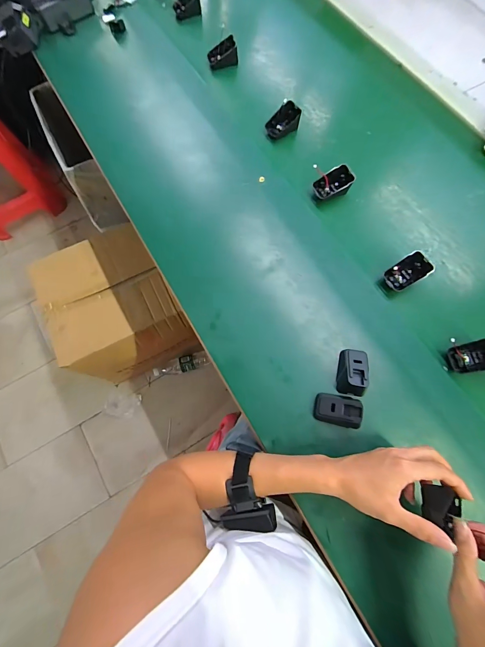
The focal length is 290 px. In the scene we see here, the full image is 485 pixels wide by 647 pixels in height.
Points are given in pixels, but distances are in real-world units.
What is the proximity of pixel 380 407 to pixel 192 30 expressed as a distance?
3.233ft

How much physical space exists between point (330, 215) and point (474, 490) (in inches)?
19.42

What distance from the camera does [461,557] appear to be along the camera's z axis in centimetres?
30.2

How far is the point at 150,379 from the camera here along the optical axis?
3.878ft

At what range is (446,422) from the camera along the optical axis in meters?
0.443

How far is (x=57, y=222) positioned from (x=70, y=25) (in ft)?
2.916

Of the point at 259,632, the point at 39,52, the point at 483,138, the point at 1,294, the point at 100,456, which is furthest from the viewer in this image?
the point at 1,294

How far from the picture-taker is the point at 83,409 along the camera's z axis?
116.4 centimetres

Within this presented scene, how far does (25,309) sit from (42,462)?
65.7cm

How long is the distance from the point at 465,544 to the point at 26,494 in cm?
138.0

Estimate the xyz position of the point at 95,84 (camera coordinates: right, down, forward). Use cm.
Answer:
(-35.1, -56.9, 69.8)

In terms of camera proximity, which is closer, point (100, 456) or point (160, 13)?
point (160, 13)

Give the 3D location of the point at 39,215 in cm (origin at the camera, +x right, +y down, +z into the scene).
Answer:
(-97.9, -52.1, 140.0)

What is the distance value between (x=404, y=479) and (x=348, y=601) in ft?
0.608

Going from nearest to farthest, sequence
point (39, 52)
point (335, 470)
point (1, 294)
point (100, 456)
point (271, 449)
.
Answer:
point (335, 470) → point (271, 449) → point (39, 52) → point (100, 456) → point (1, 294)

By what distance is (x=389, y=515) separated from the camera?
0.316m

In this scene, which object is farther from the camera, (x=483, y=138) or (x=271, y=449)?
(x=483, y=138)

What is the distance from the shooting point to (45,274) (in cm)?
87.9

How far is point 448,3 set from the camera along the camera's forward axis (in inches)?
29.34

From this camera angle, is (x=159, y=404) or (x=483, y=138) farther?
(x=159, y=404)

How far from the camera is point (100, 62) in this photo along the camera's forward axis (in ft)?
2.377

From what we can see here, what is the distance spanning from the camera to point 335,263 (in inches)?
20.98

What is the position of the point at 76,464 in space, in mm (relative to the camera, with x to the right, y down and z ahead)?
(-644, 548, 1120)
